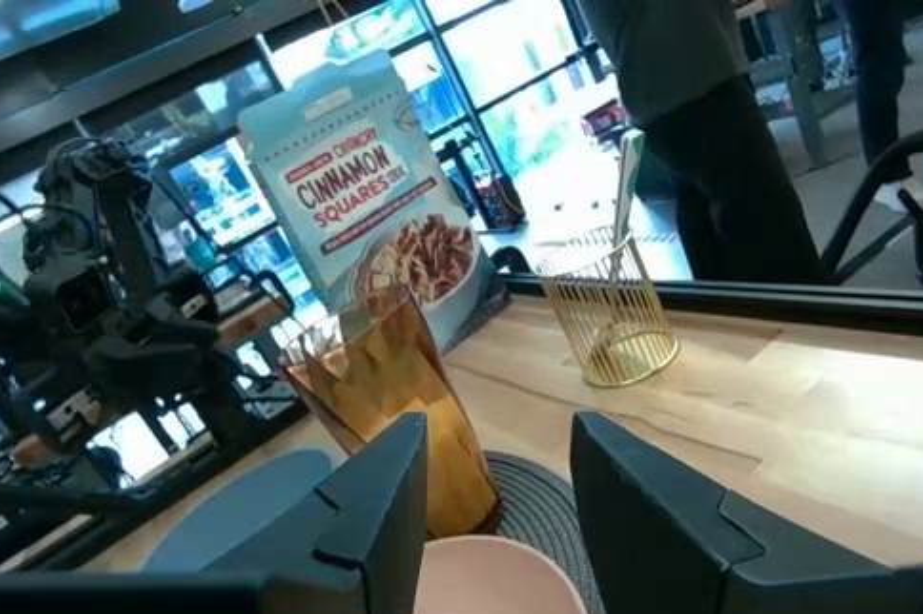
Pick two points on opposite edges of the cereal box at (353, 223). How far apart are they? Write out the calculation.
Real size: about 18.4 cm
Edges: (296, 252), (446, 177)
Size in pixels = sqrt((446 - 296)^2 + (252 - 177)^2) = 168 px
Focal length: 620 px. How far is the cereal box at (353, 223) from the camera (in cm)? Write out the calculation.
Distance = focal length * real size / size in pixels = 620 * 18.4 / 168 = 67.9 cm
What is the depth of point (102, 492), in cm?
69.5
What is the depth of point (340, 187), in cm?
63.6
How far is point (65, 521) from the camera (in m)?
0.74
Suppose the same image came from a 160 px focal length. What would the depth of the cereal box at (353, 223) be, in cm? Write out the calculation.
Distance = focal length * real size / size in pixels = 160 * 18.4 / 168 = 17.5 cm
